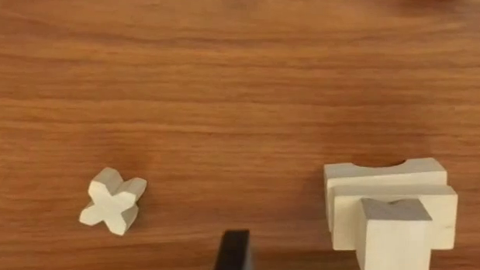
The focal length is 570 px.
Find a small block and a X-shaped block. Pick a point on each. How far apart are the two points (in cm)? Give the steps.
Small block: at (396, 250), depth ≈ 25.9 cm
X-shaped block: at (111, 203), depth ≈ 29.8 cm
Gap in the image plane ≈ 14.5 cm
Depth gap = 29.8 - 25.9 = 3.9 cm
Distance = √(gap in the image plane² + depth gap²) = √(14.5² + 3.9²) = 15.0 cm
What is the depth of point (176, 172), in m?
0.32
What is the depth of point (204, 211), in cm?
32.9
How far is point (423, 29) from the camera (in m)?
0.30
